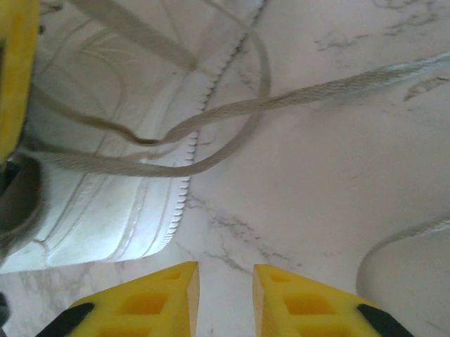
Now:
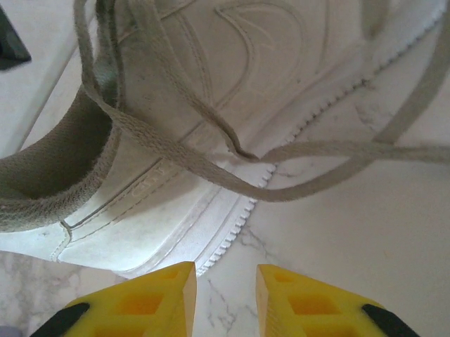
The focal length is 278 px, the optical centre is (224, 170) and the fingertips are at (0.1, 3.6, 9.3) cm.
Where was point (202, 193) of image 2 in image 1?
[136, 183]
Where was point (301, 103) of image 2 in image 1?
[192, 84]
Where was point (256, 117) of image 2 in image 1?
[152, 114]
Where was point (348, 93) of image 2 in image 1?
[230, 61]
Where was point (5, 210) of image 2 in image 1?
out of view
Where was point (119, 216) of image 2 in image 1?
[76, 221]
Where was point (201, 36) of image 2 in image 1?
[77, 74]
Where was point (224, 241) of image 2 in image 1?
[175, 210]
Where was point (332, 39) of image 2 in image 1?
[187, 33]
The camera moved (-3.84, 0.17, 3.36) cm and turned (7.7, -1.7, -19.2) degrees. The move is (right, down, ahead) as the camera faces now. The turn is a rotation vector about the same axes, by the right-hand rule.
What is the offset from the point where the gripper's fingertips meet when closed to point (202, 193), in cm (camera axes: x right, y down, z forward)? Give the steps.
Same point in image 1: (136, 183)
Lens distortion: small
Corrected for the turn = (136, 183) rotated by (-7.7, 1.7, 19.2) degrees = (139, 191)
Shift in x = 139 - 202 = -63 px
Pixels from centre = 139 - 224 = -85 px
Depth = (focal length × move right - pixels from centre × move ahead) / shift = (278 × (-3.84) - (-85) × 3.36) / (-63) = (-1067.52 - (-285.6)) / (-63) = -781.92 / (-63) = 12.4 cm
Right of the camera = (x - centre x) × depth / focal length = (202 - 224) × 12.4 / 278 = -1.0 cm
Down from the camera = (y - centre y) × depth / focal length = (193 - 170) × 12.4 / 278 = 1.0 cm
From the fingertips = (right, down, depth) - fingertips = (-1.0, 1.0, 12.4) - (0.1, 3.6, 9.3) = (-1.1, -2.6, 3.1) cm
Would closing now pinch that exact spot? no
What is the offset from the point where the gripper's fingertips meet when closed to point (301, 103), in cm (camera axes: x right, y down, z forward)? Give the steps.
Same point in image 1: (192, 84)
Lens distortion: small
Corrected for the turn = (192, 84) rotated by (-7.7, 1.7, 19.2) degrees = (224, 119)
Shift in x = 224 - 301 = -77 px
Pixels from centre = 224 - 224 = 0 px
Depth = (focal length × move right - pixels from centre × move ahead) / shift = (278 × (-3.84) - 0 × 3.36) / (-77) = (-1067.52 - 0) / (-77) = -1067.52 / (-77) = 13.9 cm
Right of the camera = (x - centre x) × depth / focal length = (301 - 224) × 13.9 / 278 = 3.8 cm
Down from the camera = (y - centre y) × depth / focal length = (103 - 170) × 13.9 / 278 = -3.4 cm
From the fingertips = (right, down, depth) - fingertips = (3.8, -3.4, 13.9) - (0.1, 3.6, 9.3) = (3.7, -7.0, 4.6) cm
Would closing now pinch that exact spot? no
